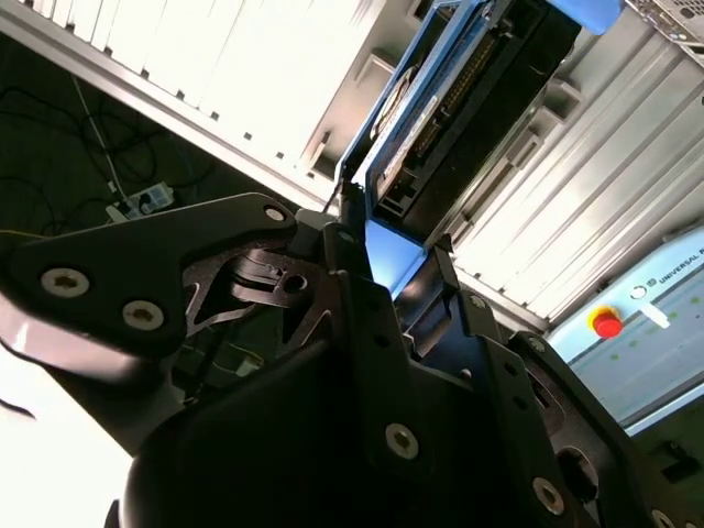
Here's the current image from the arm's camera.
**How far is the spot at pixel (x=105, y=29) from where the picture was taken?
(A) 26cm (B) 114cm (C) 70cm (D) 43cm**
D

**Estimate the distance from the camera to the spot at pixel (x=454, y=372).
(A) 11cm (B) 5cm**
A

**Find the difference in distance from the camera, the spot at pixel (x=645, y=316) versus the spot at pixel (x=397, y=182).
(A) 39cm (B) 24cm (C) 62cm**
A

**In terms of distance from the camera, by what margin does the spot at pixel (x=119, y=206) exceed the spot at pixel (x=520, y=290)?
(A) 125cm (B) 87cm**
B

